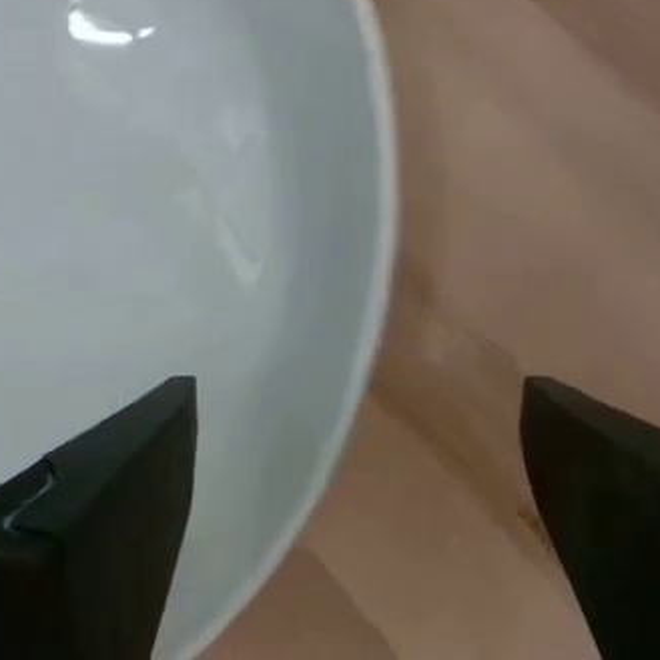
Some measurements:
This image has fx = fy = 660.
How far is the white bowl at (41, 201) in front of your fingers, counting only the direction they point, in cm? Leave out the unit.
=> 5.7
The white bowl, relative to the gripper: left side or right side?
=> left
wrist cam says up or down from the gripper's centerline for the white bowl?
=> up
